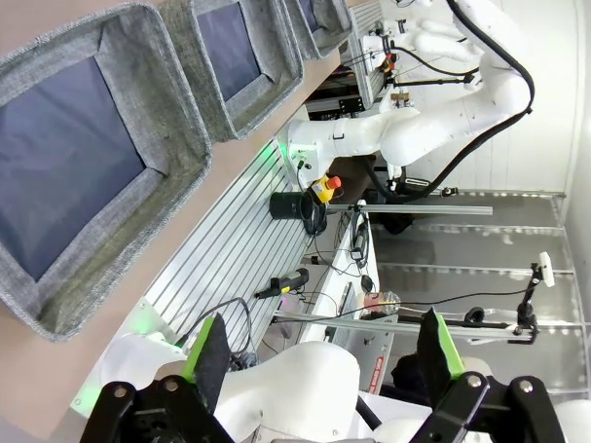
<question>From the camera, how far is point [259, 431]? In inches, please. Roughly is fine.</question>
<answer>15 inches.</answer>
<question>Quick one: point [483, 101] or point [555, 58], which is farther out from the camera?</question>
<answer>Point [555, 58].</answer>
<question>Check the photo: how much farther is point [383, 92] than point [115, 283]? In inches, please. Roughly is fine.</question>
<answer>72 inches.</answer>
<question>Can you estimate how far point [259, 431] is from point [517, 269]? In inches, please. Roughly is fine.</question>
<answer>129 inches.</answer>
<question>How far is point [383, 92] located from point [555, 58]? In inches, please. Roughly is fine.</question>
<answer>82 inches.</answer>
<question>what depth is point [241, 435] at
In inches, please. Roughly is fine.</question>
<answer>16 inches.</answer>
